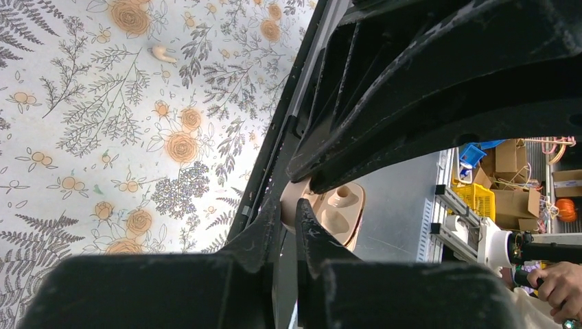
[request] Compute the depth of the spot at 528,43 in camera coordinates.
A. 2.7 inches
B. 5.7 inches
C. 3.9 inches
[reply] A. 2.7 inches
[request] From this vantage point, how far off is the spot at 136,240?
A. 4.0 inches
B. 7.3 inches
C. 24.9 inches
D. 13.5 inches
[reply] D. 13.5 inches
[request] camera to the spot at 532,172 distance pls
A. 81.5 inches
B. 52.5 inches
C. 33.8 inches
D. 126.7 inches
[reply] D. 126.7 inches
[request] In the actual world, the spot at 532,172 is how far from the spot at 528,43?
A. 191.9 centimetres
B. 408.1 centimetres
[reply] B. 408.1 centimetres
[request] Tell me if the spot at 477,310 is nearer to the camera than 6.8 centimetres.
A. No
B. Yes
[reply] B. Yes
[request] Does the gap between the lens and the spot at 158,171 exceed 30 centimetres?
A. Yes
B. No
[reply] A. Yes
